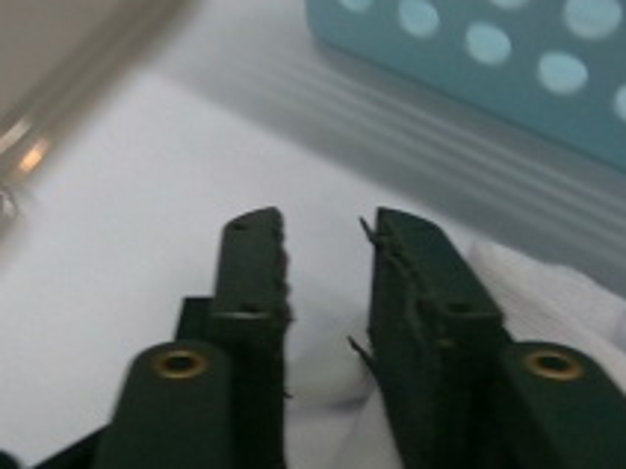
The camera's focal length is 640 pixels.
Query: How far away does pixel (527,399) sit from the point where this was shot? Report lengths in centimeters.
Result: About 6.7 centimeters.
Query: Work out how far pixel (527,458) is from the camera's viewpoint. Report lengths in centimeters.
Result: Depth: 6.4 centimeters.
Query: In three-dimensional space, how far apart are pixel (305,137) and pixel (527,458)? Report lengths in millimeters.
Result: approx 94 millimeters
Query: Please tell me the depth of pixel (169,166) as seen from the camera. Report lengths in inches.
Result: Approximately 5.5 inches.
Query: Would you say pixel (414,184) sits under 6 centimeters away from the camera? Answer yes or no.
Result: No.
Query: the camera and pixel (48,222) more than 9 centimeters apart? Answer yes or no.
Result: Yes.
